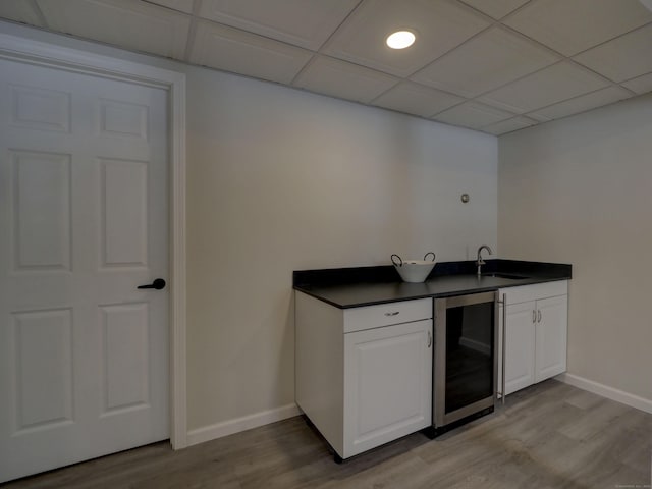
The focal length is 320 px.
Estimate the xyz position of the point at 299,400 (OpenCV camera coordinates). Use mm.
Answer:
(-189, 1093, 2221)

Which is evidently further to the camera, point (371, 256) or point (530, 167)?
point (530, 167)

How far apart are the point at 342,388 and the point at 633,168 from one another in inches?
106

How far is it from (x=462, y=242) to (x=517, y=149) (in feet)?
3.57

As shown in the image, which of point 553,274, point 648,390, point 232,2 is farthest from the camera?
point 553,274

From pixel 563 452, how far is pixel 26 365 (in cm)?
304

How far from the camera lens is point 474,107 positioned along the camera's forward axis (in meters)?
2.60

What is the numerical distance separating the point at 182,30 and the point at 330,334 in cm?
179

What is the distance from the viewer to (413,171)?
279cm

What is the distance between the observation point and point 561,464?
5.82 ft

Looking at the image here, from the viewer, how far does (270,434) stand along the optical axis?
6.75ft

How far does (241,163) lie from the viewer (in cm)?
207

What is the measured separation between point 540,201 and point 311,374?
8.56 ft

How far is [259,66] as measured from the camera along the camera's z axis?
6.44 feet

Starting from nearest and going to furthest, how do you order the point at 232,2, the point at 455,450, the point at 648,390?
the point at 232,2 < the point at 455,450 < the point at 648,390

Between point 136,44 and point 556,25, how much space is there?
86.8 inches

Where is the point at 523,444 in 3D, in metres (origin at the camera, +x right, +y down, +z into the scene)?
(1.20, 1.22, 1.94)

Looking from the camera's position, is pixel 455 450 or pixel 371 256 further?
pixel 371 256

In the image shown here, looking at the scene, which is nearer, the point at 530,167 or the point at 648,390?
the point at 648,390

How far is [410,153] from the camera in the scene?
2.77 meters

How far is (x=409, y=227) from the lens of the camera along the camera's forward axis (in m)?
2.77

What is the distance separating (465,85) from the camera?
2219 mm

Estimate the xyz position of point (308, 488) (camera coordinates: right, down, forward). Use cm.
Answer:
(-9, 124, 161)
